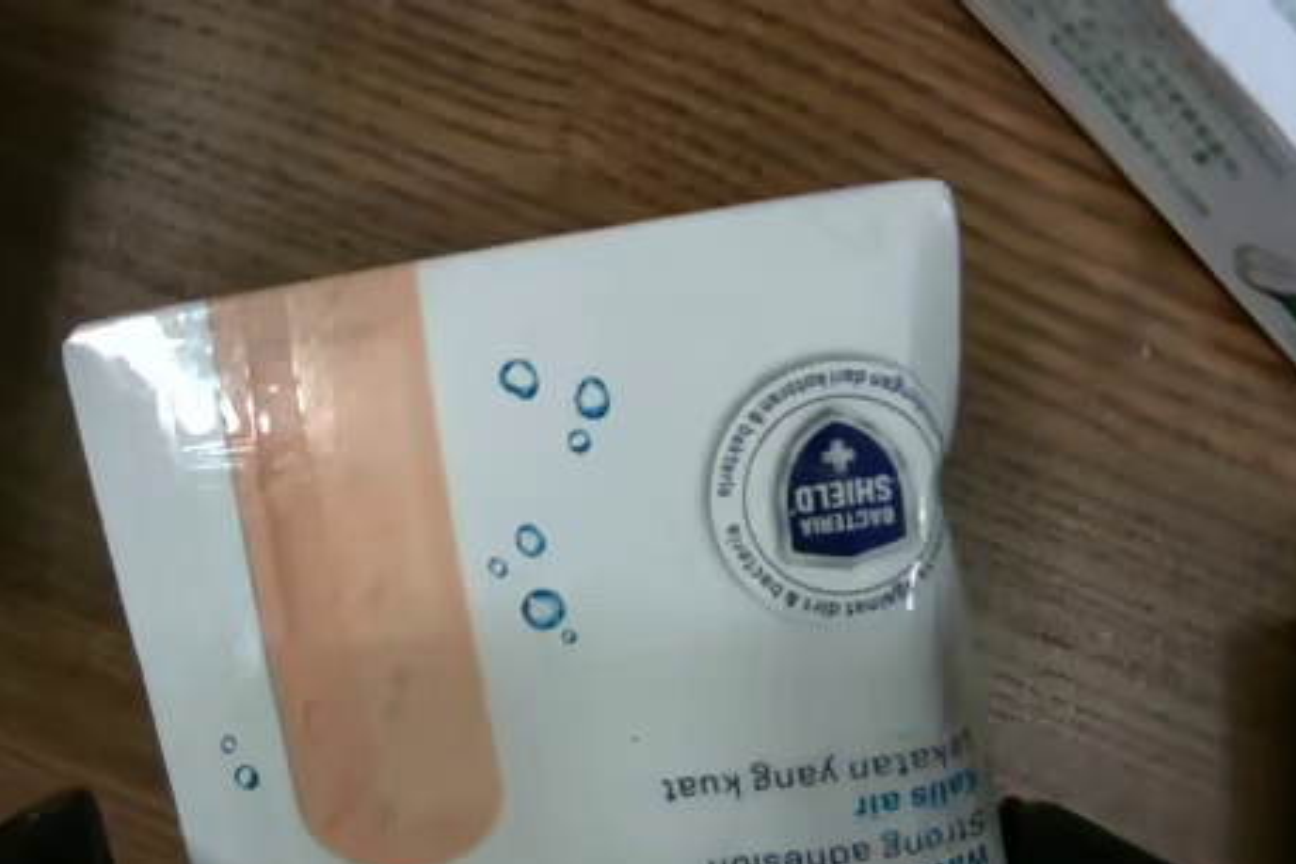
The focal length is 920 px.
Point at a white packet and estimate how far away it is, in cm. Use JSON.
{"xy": [515, 484], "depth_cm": 7.9}
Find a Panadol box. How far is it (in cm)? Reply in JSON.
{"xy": [1280, 111], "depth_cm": 8.7}
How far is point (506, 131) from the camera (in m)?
0.115
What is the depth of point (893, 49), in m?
0.113
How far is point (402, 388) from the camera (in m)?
0.079
